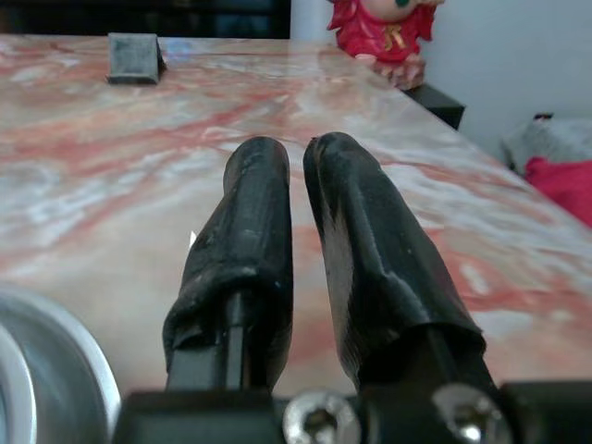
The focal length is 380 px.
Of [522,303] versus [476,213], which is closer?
[522,303]

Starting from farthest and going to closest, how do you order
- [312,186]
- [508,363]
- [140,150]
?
[140,150] → [508,363] → [312,186]

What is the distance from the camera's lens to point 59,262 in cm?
20.7

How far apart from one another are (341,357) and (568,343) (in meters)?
0.16

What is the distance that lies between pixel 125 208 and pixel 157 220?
2.8cm

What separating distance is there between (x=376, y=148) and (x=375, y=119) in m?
0.08

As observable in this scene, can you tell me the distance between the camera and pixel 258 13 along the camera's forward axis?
98.1 centimetres

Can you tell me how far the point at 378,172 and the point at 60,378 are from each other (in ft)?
0.43

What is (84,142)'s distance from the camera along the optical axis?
32.7cm

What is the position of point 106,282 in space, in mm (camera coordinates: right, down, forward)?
(-99, 35, 197)

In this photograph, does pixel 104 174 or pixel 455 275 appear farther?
pixel 104 174

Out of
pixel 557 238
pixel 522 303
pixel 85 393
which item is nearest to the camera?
pixel 85 393

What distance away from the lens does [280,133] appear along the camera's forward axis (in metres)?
0.36

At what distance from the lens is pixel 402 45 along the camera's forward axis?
39.71 inches

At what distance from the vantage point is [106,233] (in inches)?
9.05

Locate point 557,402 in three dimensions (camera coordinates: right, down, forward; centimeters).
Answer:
(3.8, 2.6, 5.2)

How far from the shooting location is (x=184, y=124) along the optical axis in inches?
14.55

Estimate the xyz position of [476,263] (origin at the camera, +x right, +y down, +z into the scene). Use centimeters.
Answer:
(11.3, 2.9, 22.5)

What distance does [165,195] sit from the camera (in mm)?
267

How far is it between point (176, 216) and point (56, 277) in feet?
0.25

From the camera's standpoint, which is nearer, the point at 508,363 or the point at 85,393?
the point at 85,393

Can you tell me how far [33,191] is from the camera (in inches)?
10.31

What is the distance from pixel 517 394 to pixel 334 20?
108.2 cm
